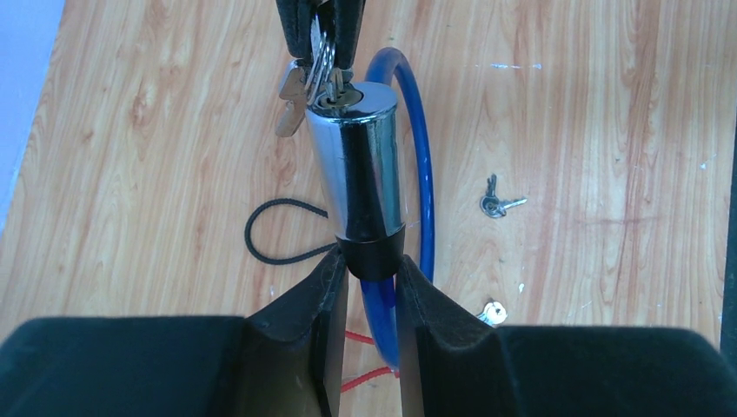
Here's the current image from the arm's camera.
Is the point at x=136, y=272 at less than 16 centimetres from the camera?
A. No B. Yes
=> A
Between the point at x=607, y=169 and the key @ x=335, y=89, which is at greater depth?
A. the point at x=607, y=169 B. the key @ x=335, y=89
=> A
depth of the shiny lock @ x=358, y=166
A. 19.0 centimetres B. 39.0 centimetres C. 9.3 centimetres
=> C
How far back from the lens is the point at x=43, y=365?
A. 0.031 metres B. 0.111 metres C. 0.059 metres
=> A
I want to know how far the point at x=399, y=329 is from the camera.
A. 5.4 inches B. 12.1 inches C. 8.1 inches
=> A
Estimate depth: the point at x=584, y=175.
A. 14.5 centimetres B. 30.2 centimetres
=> B
